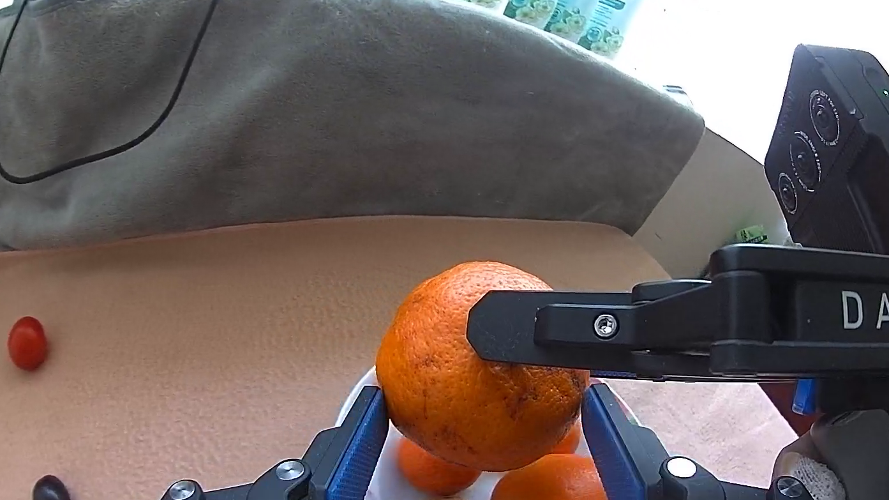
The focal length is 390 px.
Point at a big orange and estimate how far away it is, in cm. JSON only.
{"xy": [477, 414], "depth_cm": 10.4}
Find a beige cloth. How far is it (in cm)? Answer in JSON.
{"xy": [200, 356], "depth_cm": 17.8}
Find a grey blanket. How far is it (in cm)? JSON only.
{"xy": [335, 94], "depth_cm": 20.4}
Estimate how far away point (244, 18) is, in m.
0.150
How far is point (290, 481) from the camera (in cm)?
6.9
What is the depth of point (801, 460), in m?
0.085
